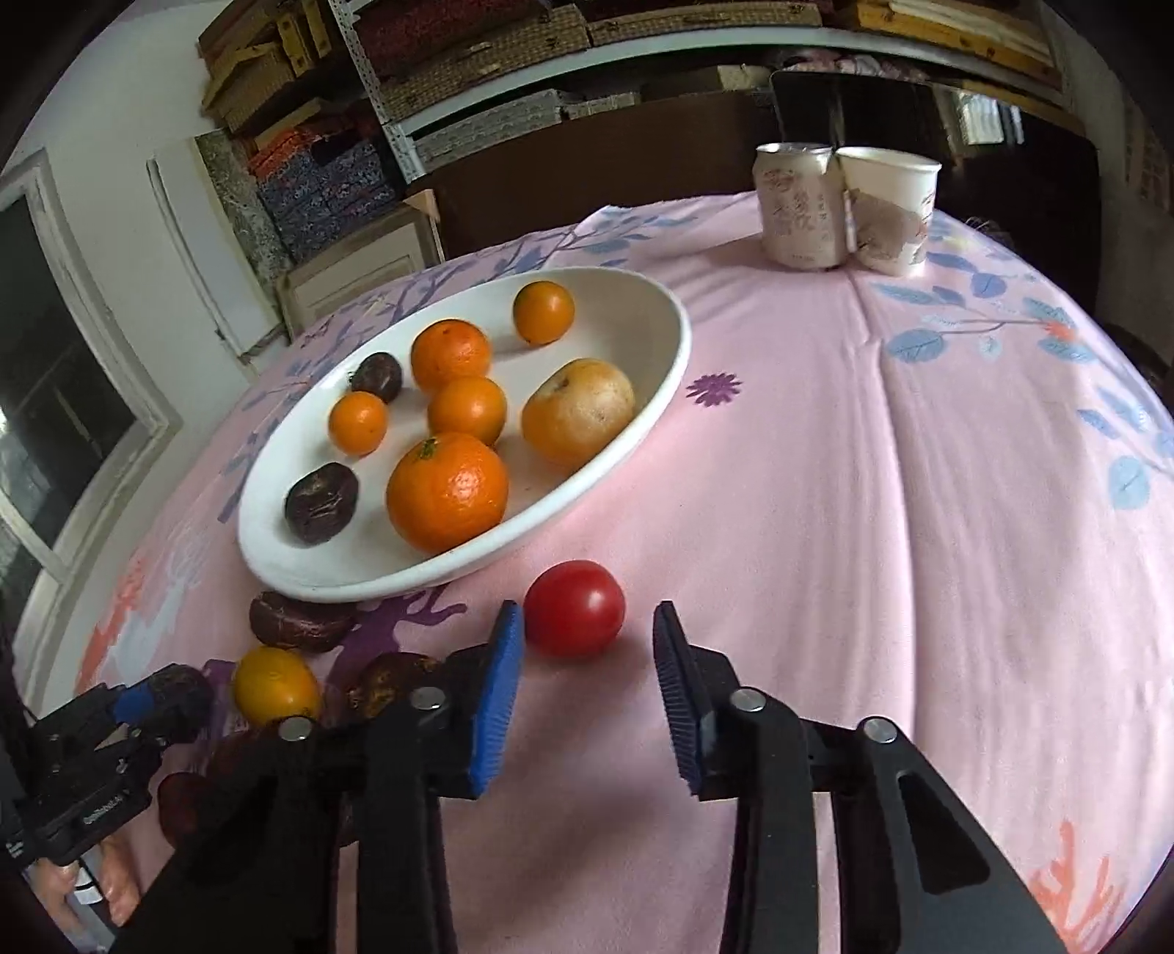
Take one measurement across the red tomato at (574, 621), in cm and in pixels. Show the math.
Real span ≈ 2.7 cm
Endpoints: (574, 561), (574, 656)
Span in the image = 656 - 561 = 95 px
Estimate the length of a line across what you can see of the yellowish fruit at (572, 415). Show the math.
Real span ≈ 4.2 cm
Endpoints: (537, 451), (619, 369)
Span in the image = sqrt((619 - 537)^2 + (451 - 369)^2) = 116 px
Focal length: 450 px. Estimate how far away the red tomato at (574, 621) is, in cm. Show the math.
Depth = focal length * real span / span in the image = 450 * 2.7 / 95 = 12.8 cm
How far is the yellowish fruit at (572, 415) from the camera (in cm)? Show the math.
Depth = focal length * real span / span in the image = 450 * 4.2 / 116 = 16.3 cm
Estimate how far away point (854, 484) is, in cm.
14.2
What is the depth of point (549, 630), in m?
0.122
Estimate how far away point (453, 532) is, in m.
0.143
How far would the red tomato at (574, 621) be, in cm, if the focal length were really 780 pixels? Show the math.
Depth = focal length * real span / span in the image = 780 * 2.7 / 95 = 22.2 cm
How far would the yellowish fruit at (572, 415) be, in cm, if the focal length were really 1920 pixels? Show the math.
Depth = focal length * real span / span in the image = 1920 * 4.2 / 116 = 69.5 cm
